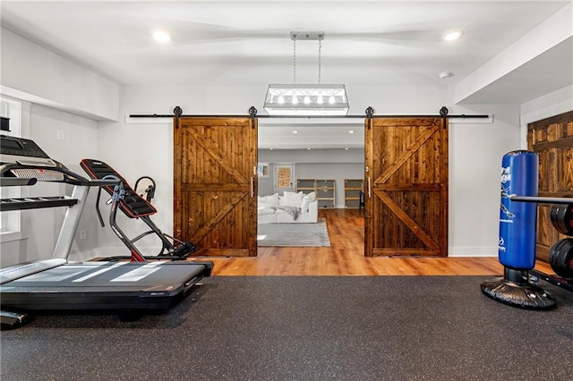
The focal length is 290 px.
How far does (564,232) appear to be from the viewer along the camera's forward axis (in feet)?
8.23

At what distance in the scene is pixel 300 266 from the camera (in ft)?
12.0

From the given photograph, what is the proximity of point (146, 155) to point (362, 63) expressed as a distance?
317 centimetres

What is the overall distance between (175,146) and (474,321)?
12.8ft

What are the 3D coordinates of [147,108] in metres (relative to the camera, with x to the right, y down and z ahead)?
(-2.00, -1.18, 4.23)

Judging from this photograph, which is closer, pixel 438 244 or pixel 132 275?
pixel 132 275

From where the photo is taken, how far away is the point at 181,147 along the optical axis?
4199 millimetres

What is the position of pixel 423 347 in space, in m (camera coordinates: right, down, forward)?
(0.80, 0.92, 1.73)

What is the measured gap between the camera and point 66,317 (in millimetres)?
2102

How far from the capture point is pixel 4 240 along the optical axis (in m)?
2.90

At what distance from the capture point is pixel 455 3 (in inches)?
89.1

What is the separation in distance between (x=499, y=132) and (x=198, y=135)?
4226 millimetres

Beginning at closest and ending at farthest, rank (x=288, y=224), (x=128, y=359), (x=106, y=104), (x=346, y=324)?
(x=128, y=359)
(x=346, y=324)
(x=106, y=104)
(x=288, y=224)

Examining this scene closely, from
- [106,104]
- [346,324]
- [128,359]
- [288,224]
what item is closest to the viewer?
[128,359]

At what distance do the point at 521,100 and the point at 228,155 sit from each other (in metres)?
4.02

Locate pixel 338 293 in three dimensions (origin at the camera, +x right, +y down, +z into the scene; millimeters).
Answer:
(463, 915, 2607)

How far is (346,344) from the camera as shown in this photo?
1763 millimetres

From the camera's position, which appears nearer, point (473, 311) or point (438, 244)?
point (473, 311)

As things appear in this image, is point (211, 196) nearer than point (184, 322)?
No

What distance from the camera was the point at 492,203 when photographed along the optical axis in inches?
163

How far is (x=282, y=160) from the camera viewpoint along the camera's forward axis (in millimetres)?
12109

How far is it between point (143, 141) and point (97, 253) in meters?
1.73

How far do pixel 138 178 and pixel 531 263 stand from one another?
4.62 metres
